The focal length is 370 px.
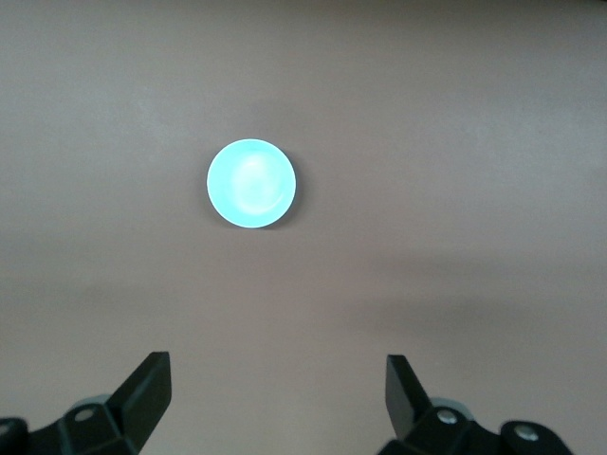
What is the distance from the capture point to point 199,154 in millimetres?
535

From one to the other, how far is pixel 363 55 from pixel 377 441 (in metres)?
0.60

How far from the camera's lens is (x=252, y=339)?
0.57 m

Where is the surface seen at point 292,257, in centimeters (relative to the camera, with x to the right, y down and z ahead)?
(-2.0, 4.3, 55.6)

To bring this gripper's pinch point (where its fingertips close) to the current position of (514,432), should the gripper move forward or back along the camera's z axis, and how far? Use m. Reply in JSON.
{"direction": "back", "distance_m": 0.068}

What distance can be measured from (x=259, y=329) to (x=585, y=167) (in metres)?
0.55

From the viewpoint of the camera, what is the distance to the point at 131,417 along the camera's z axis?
116 millimetres

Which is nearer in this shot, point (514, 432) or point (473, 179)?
point (514, 432)

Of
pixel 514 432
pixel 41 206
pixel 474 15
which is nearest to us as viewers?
pixel 514 432

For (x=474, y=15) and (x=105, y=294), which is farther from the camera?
(x=105, y=294)

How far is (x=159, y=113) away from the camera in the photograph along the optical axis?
0.53 metres

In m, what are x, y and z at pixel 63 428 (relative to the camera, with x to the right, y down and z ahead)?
(-0.067, 0.055, 0.100)

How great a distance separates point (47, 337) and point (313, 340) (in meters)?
0.42

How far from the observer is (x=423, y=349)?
0.57m

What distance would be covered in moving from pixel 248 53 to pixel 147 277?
1.193ft

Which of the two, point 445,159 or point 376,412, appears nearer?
point 445,159

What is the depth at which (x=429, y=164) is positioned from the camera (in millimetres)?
538

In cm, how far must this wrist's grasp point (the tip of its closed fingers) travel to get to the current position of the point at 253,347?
43.7

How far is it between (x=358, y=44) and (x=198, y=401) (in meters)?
0.60

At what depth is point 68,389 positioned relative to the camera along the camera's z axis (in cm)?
58.5

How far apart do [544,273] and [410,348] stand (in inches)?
9.31

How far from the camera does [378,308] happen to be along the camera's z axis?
1.859 feet

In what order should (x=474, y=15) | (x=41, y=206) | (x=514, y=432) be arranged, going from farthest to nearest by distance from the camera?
(x=41, y=206) > (x=474, y=15) > (x=514, y=432)

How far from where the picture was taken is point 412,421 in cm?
11.3

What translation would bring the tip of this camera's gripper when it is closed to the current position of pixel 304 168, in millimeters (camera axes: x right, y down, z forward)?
(9, -149, 374)

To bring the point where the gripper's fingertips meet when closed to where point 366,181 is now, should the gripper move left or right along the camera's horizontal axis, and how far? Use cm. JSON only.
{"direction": "right", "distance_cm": 10.0}

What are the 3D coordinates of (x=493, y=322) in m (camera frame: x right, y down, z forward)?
(0.293, 0.147, 0.569)
